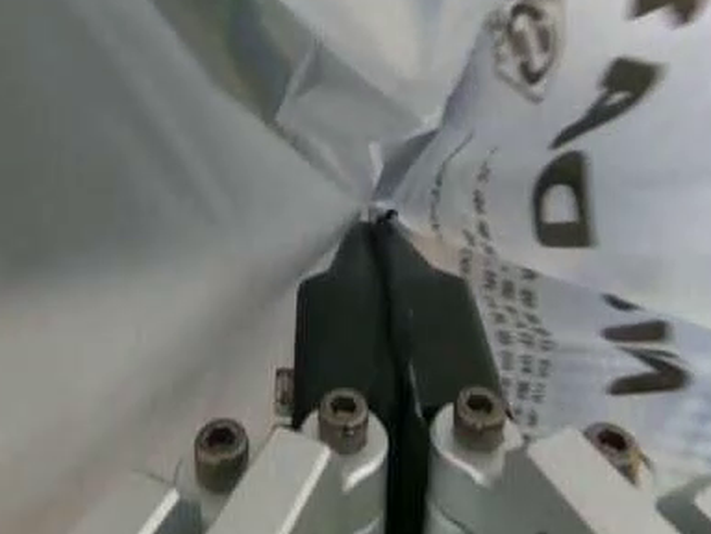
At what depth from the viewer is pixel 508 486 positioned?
0.080 metres

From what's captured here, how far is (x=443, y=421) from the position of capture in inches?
3.57

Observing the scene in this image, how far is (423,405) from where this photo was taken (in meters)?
0.094

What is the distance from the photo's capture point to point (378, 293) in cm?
11.6

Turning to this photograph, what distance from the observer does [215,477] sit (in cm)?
8.7

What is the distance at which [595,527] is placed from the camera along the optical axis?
67 millimetres

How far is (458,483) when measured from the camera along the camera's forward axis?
86 mm

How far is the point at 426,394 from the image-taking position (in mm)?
95

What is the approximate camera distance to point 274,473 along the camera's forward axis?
0.251 feet
